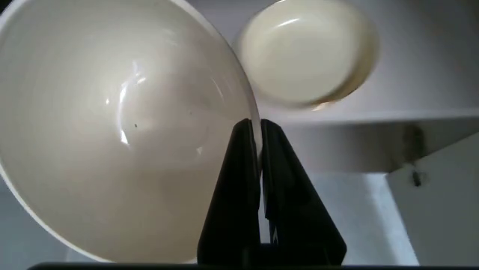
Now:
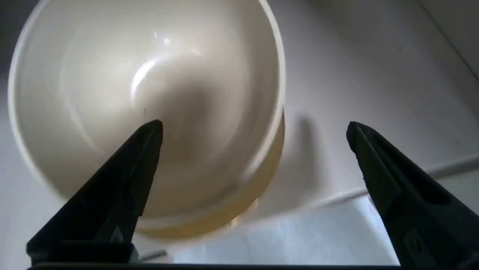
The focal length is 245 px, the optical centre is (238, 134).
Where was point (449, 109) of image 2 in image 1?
[475, 77]
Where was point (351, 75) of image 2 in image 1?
[414, 44]
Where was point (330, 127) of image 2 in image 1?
[391, 73]
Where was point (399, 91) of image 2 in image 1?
[445, 60]
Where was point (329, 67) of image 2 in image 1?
[400, 36]
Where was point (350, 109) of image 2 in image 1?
[407, 65]
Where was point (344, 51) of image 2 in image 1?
[413, 28]
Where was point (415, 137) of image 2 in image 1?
[447, 89]
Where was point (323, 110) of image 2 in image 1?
[389, 62]
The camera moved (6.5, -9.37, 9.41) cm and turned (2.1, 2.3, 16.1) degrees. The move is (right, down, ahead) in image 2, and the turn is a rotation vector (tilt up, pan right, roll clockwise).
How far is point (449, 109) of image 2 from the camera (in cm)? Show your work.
In image 1: (475, 77)
Lens distortion: small
Without the rotation = (475, 77) rotated by (-2.1, -2.3, -16.1) degrees = (432, 29)
Disparity in y = 29 - 109 = -80 px
Pixels from centre = 29 - 134 = -105 px
Depth = (focal length * move down - pixels from centre * move ahead) / disparity = (245 * (-9.37) - (-105) * 9.41) / (-80) = (-2295.65 - (-988.05)) / (-80) = -1307.6 / (-80) = 16.3 cm
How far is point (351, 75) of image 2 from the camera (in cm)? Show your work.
In image 1: (414, 44)
Lens distortion: small
Without the rotation = (414, 44) rotated by (-2.1, -2.3, -16.1) degrees = (368, 14)
Disparity in y = 14 - 75 = -61 px
Pixels from centre = 14 - 134 = -120 px
Depth = (focal length * move down - pixels from centre * move ahead) / disparity = (245 * (-9.37) - (-120) * 9.41) / (-61) = (-2295.65 - (-1129.2)) / (-61) = -1166.45 / (-61) = 19.1 cm
